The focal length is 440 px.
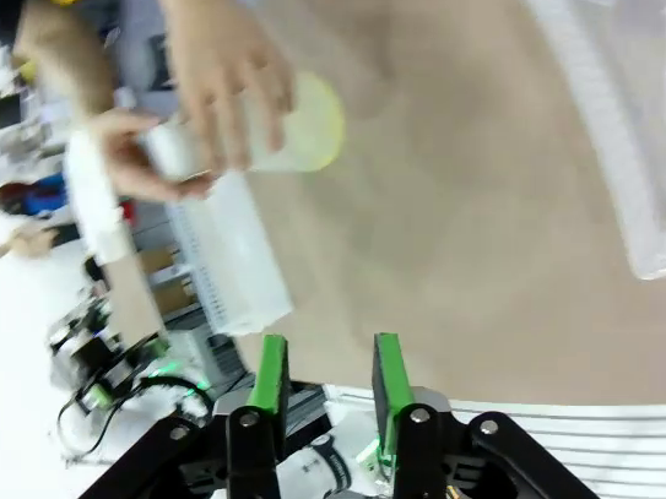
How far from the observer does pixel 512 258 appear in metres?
0.41

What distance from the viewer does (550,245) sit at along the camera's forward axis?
14.59 inches

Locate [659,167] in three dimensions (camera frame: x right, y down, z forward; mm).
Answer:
(254, -62, 274)

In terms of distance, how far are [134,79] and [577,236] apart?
13.246 ft

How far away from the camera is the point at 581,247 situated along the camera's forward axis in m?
0.35

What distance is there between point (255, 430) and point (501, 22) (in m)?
0.38

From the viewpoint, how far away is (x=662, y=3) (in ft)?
0.74

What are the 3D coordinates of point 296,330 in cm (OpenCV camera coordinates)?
(-6.3, 14.1, 76.0)

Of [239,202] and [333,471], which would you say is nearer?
[239,202]

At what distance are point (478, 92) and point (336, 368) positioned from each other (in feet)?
1.58

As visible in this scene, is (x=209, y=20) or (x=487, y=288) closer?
(x=209, y=20)

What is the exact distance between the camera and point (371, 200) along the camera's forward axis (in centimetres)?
52.9

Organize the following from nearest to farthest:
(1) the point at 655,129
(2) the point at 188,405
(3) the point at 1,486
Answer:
(1) the point at 655,129 → (2) the point at 188,405 → (3) the point at 1,486

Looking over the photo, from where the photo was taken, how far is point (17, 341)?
12.330ft

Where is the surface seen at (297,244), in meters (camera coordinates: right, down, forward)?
(-0.054, -0.007, 0.676)

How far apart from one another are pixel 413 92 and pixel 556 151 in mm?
161

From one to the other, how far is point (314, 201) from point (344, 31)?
0.776 feet

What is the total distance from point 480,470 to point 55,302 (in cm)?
508.3

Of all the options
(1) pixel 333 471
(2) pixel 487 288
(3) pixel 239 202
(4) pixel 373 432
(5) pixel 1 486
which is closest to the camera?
(2) pixel 487 288

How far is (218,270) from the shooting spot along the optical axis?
87.9cm

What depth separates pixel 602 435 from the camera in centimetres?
50.5

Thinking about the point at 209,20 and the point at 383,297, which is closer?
the point at 209,20

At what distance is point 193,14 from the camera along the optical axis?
30.5cm
